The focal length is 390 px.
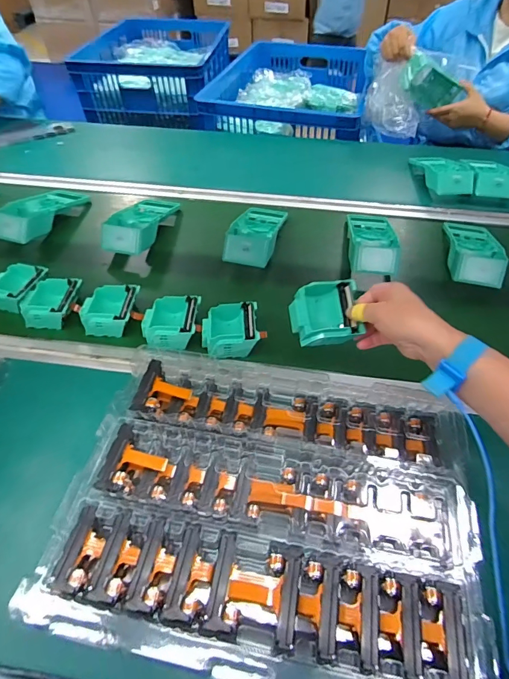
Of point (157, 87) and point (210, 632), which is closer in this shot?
point (210, 632)

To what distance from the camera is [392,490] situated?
1.300 ft

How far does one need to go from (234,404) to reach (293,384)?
7.3cm

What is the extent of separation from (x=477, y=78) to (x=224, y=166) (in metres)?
0.792

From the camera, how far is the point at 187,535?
360 mm

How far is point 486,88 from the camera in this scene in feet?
3.467

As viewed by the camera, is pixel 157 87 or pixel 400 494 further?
pixel 157 87

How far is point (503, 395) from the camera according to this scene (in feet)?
1.132

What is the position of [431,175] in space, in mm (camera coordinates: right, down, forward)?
(395, -364, 830)

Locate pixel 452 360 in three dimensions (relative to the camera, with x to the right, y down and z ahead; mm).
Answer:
(191, 19, 366)

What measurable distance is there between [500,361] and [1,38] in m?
1.407

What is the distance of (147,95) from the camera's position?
143.3 cm

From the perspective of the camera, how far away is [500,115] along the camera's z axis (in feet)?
3.239

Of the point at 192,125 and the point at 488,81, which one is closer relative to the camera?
the point at 488,81

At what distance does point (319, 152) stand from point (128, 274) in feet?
2.450

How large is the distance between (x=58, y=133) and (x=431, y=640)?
1281mm

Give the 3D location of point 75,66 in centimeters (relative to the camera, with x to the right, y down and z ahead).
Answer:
(-64.8, -99.2, 138.9)

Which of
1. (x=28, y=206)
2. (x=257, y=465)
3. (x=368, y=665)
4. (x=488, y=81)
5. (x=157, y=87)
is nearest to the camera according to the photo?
(x=368, y=665)

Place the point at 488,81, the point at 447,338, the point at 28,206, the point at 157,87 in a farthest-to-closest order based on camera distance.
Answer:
the point at 157,87, the point at 488,81, the point at 28,206, the point at 447,338

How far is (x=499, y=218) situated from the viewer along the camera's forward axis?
31.62 inches

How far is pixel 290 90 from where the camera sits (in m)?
1.415

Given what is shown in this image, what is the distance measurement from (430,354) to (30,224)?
710 millimetres

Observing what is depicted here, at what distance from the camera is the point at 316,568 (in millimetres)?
339
